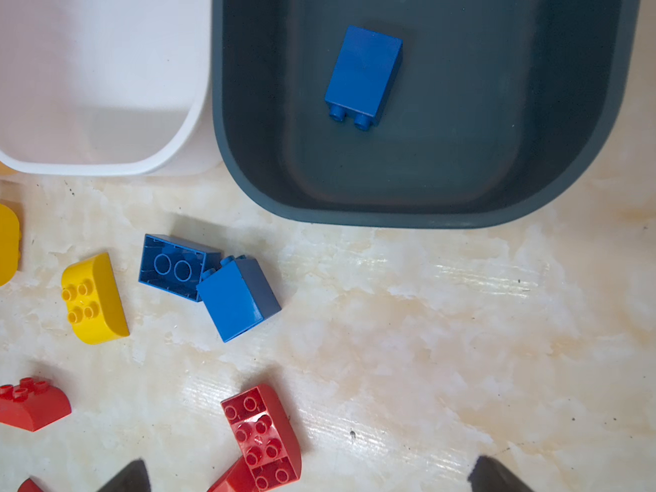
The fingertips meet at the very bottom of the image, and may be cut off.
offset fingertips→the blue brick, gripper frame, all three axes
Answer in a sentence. Shift 3.2 centimeters right, 10.0 centimeters up and 15.0 centimeters forward.
